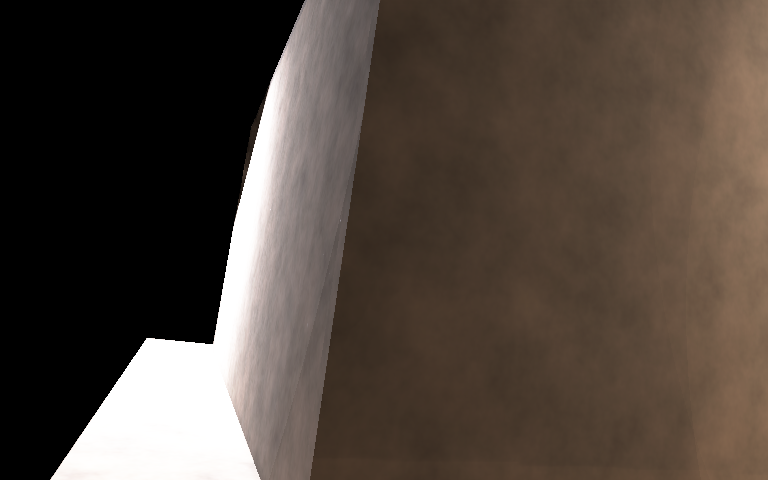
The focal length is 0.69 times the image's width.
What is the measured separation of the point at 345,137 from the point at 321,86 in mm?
781

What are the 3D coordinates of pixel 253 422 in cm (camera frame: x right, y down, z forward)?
(-69.5, 97.2, 283.6)

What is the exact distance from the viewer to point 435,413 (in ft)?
5.945

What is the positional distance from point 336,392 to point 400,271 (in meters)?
0.446

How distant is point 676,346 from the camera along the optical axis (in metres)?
2.209

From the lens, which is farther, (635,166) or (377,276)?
(635,166)

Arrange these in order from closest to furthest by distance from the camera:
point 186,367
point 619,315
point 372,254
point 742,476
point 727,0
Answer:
point 372,254, point 619,315, point 742,476, point 727,0, point 186,367

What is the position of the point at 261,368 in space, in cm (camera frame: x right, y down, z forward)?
(-66.6, 69.8, 289.4)

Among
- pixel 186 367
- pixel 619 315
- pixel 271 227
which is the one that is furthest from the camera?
pixel 186 367

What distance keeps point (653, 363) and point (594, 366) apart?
0.299 meters

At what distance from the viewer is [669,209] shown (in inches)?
88.62

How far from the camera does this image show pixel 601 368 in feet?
6.784

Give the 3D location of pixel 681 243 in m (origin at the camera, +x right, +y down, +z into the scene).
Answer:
(1.263, 0.015, 2.261)

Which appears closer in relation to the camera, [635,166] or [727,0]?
[635,166]

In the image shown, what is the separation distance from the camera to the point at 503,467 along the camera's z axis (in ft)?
6.193

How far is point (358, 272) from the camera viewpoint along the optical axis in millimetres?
1753

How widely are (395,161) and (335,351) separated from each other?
668 millimetres

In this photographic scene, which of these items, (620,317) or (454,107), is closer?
(454,107)

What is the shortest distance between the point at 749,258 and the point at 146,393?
3.778 metres

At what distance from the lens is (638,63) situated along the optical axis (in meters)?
2.250

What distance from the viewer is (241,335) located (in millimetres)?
4048

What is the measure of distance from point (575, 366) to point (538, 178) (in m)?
0.729

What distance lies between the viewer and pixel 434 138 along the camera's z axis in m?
1.887
